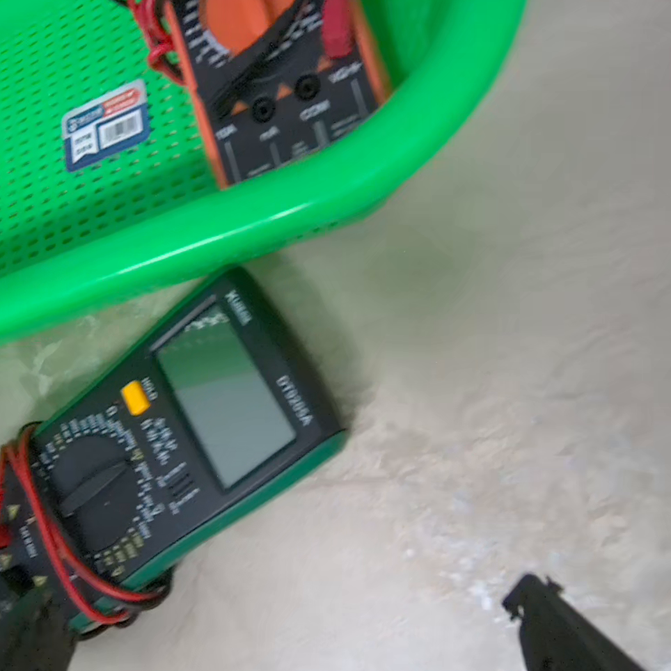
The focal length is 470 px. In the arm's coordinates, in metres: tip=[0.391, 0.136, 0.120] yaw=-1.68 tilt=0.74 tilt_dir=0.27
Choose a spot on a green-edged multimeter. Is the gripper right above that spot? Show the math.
Green-edged multimeter: at (207, 424)
Where the gripper would land: (372, 538)
Offset right in the picture ~ -0.061 m
Offset up in the picture ~ 0.043 m
Picture right, in the arm's axes = (cos(yaw), sin(yaw)) = (cos(-1.68), sin(-1.68)) = (-0.109, -0.994)
Picture up, in the arm's axes = (-sin(yaw), cos(yaw)) = (0.994, -0.109)
Move = offset right * picture right + offset up * picture up = -0.061 * (-0.109, -0.994) + 0.043 * (0.994, -0.109) = (0.049, 0.056) m
New position = tip + move = (0.391, 0.136) + (0.049, 0.056) = (0.440, 0.192) m
Distance to move = sqrt(0.049**2 + 0.056**2) = 0.074 m
Lined up (within 0.02 m)? 0.074 >= 0.02, so no
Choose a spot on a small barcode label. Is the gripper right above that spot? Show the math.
Small barcode label: at (127, 128)
Where the gripper would land: (372, 538)
Offset right in the picture ~ -0.123 m
Offset up in the picture ~ 0.192 m
Picture right, in the arm's axes = (cos(yaw), sin(yaw)) = (cos(-1.68), sin(-1.68)) = (-0.109, -0.994)
Picture up, in the arm's axes = (-sin(yaw), cos(yaw)) = (0.994, -0.109)
Move = offset right * picture right + offset up * picture up = -0.123 * (-0.109, -0.994) + 0.192 * (0.994, -0.109) = (0.204, 0.101) m
New position = tip + move = (0.391, 0.136) + (0.204, 0.101) = (0.595, 0.237) m
Distance to move = sqrt(0.204**2 + 0.101**2) = 0.228 m
Lined up (within 0.02 m)? 0.228 >= 0.02, so no
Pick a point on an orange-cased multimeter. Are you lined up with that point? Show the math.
Orange-cased multimeter: at (313, 93)
Where the gripper would land: (372, 538)
Offset right in the picture ~ -0.011 m
Offset up in the picture ~ 0.161 m
Picture right, in the arm's axes = (cos(yaw), sin(yaw)) = (cos(-1.68), sin(-1.68)) = (-0.109, -0.994)
Picture up, in the arm's axes = (-sin(yaw), cos(yaw)) = (0.994, -0.109)
Move = offset right * picture right + offset up * picture up = -0.011 * (-0.109, -0.994) + 0.161 * (0.994, -0.109) = (0.161, -0.007) m
New position = tip + move = (0.391, 0.136) + (0.161, -0.007) = (0.552, 0.129) m
Distance to move = sqrt(0.161**2 + (-0.007)**2) = 0.161 m
Lined up (within 0.02 m)? 0.161 >= 0.02, so no
